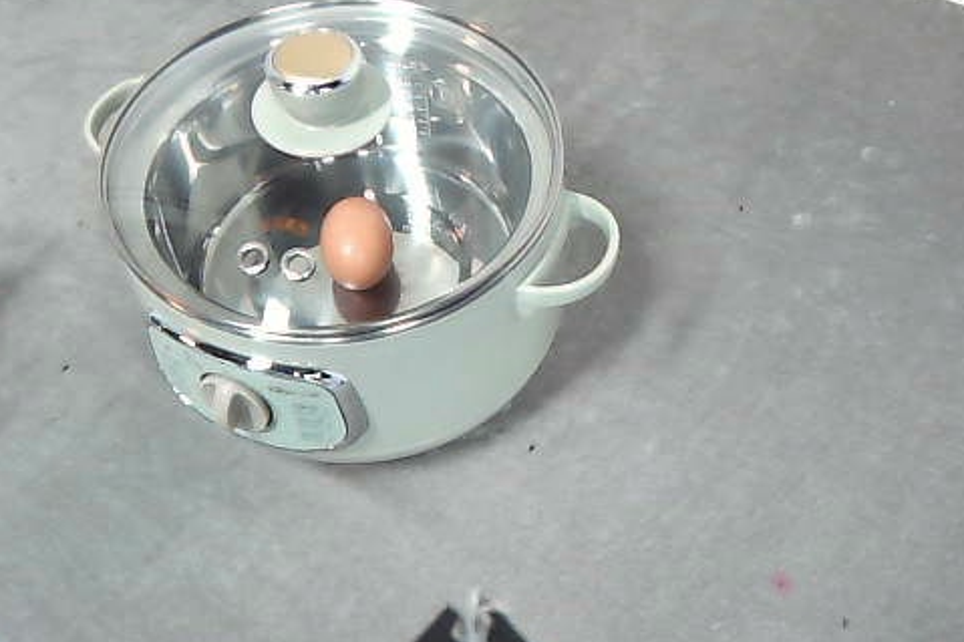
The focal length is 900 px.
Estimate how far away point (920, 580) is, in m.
0.489
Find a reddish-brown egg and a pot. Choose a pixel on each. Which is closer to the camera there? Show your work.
Reddish-brown egg: pixel (357, 240), depth ≈ 49.6 cm
Pot: pixel (347, 357), depth ≈ 42.6 cm
Depths: 42.6 < 49.6
Answer: pot
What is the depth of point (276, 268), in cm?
55.5
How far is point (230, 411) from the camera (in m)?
0.454
